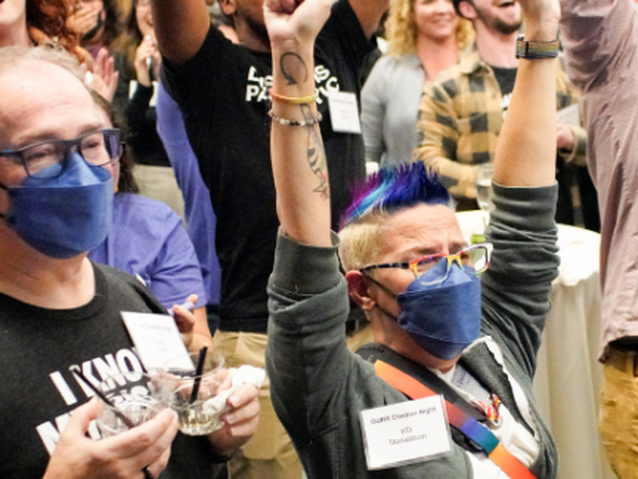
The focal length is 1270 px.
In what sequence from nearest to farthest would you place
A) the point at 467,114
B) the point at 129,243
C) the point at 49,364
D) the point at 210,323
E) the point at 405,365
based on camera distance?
1. the point at 49,364
2. the point at 405,365
3. the point at 129,243
4. the point at 210,323
5. the point at 467,114

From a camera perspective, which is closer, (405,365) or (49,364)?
(49,364)

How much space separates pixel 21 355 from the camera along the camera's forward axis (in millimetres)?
1461

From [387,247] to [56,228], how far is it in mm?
503

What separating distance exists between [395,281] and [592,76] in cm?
93

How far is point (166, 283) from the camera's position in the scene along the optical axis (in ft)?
8.53

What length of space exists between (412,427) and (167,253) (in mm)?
1078

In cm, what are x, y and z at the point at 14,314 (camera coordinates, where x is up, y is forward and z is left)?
(-9, 149, 35)

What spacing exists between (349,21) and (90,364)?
167 cm

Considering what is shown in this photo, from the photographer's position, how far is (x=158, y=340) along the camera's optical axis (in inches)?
64.1

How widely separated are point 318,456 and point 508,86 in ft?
9.81

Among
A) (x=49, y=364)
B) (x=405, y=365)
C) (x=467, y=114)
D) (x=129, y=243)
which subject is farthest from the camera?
(x=467, y=114)

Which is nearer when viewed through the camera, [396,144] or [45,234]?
[45,234]

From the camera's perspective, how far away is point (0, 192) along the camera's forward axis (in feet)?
4.96

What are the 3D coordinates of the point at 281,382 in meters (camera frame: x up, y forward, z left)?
(-0.19, 1.66, 0.05)

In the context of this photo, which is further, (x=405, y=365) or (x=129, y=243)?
(x=129, y=243)

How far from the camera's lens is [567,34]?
248 cm

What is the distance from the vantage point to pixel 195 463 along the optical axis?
64.5 inches

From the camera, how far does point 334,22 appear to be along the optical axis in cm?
302

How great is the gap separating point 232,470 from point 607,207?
3.57 ft

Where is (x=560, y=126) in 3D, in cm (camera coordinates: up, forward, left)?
(38, 425, -81)

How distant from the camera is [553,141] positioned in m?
2.00

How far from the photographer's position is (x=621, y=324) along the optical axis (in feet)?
8.06
